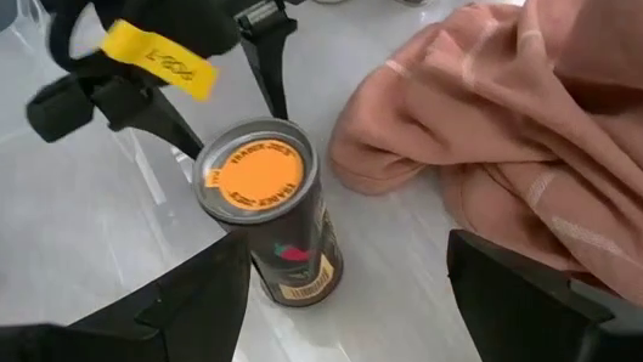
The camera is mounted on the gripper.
Would you say the surface at (349, 219) or the surface at (618, 49) is farther from the camera?
surface at (349, 219)
what depth is the surface at (569, 158) at
Report lengths in cm. Digits only.
19.2
Verify: the surface at (291, 158) has smaller depth from the camera than the surface at (69, 20). (yes/no)
Yes
I'd like the distance from the camera to the surface at (44, 269). Report lengths in cm. Digits only.
25.8
Please determine how far apart the surface at (349, 219) and the surface at (291, 158) are. Report lengths in cm. Digits only.
10.9
Estimate the distance that separates the surface at (569, 158) and the surface at (69, 20). Report lengths in cm. Digits only.
25.3
So how far away from us is the surface at (347, 90) in this picture in cm? Digits only.
31.4
distance from the surface at (618, 49) to the surface at (347, 90) in cm? Digits only.
18.2
